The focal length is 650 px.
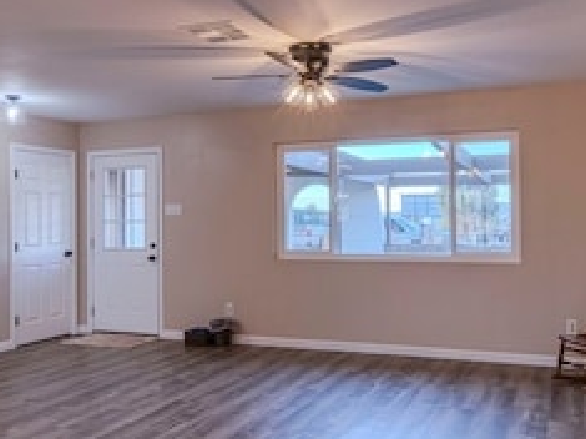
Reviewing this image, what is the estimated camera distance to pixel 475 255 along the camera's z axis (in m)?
5.67

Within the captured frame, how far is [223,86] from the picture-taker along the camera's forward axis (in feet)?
17.5

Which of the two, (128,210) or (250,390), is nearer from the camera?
(250,390)

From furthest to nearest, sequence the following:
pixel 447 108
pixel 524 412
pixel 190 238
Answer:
pixel 190 238
pixel 447 108
pixel 524 412

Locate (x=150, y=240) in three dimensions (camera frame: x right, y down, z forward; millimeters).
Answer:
(-1517, 225, 7169)

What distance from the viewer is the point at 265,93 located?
18.7 ft

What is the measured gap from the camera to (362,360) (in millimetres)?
5827

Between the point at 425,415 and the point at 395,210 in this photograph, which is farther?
the point at 395,210

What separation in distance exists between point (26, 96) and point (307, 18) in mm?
3368

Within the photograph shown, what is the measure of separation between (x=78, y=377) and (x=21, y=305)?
1.79 metres

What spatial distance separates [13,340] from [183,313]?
1.67 metres

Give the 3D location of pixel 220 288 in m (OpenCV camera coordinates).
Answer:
(-0.72, 0.70, 6.77)

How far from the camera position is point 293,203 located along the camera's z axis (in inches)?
256

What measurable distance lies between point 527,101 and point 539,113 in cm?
15

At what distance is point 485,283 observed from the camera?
5.61 m

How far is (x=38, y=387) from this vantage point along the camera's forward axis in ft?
16.8

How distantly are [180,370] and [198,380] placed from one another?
0.41 meters

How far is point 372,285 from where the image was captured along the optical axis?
608cm

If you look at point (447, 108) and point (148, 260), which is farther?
point (148, 260)

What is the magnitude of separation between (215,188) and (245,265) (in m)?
0.86

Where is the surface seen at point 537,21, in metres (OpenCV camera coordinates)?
(1.40, -1.13, 3.57)

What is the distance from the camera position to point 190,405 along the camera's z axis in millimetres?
4547

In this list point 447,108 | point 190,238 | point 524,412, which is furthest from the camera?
point 190,238
